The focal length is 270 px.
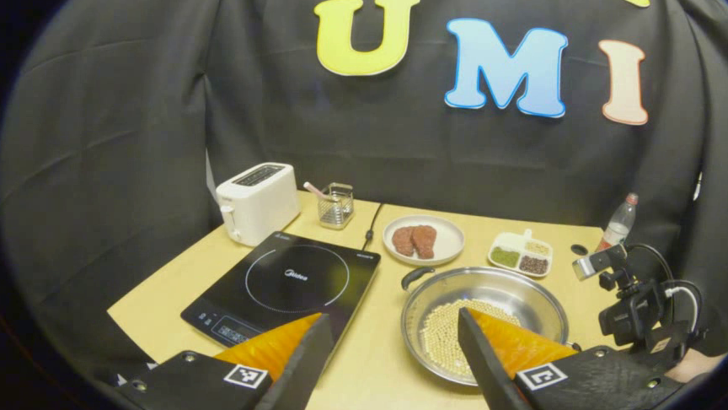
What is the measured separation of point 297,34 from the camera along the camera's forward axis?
0.73 m

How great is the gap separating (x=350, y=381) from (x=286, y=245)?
381 millimetres

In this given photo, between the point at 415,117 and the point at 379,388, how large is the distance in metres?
0.78

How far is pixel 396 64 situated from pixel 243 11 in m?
0.73

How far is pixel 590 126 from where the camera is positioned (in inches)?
22.89

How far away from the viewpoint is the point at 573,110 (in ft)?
1.92

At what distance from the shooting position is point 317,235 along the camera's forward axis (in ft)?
2.45

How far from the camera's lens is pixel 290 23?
71.9 centimetres

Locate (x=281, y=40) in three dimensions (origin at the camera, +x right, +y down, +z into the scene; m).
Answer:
(-0.320, -0.651, 0.760)

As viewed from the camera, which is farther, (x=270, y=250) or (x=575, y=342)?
(x=270, y=250)

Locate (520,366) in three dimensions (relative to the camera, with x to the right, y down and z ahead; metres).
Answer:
(0.062, 0.080, 0.079)

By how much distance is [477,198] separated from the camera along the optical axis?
82.0 cm

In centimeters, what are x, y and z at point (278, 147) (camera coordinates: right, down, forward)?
(-32.7, -24.0, 96.0)

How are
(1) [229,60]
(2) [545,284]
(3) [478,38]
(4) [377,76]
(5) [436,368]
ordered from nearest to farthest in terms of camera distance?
(5) [436,368] < (2) [545,284] < (3) [478,38] < (4) [377,76] < (1) [229,60]

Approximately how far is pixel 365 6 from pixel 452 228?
824 mm

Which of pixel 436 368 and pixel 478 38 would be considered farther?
pixel 478 38

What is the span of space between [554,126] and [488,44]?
347mm

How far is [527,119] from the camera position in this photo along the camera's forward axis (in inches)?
25.82

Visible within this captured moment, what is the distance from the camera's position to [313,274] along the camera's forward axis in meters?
0.53

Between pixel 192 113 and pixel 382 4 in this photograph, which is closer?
pixel 382 4

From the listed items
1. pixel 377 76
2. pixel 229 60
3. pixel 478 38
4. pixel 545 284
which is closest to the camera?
pixel 545 284

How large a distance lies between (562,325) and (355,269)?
1.370ft

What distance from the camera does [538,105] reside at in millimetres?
618
